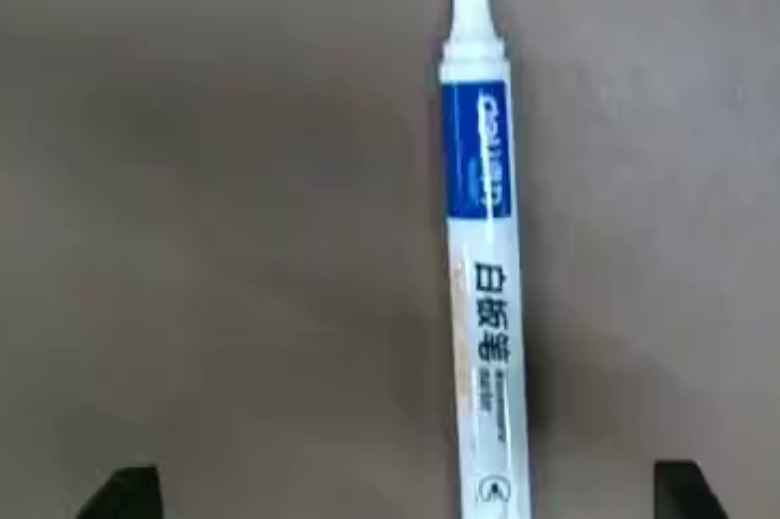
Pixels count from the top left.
approach-axis distance from fingertips to the marker @ (483,281):
2.1 cm
left or right from the jaws to the marker @ (483,281):
right
Aim at the marker @ (483,281) image vertical direction:
up
